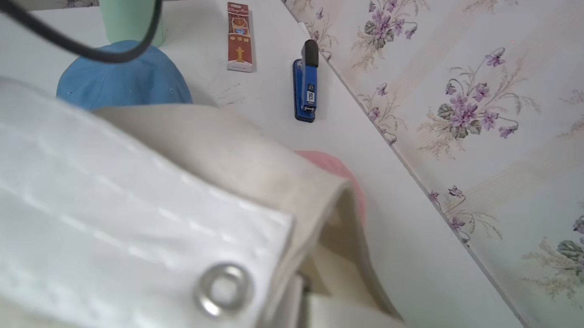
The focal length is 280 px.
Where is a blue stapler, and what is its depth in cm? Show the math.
Pixel: (305, 66)
Endpoints: (302, 120), (306, 41)
Span in pixels = √((306 - 302)² + (120 - 41)²) = 79 px
Physical span ≈ 15.1 cm
Distance = focal length × physical span / span in pixels = 280 × 15.1 / 79 = 53.5 cm
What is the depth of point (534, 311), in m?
0.418
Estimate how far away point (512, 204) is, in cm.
41.4
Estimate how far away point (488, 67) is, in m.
0.405
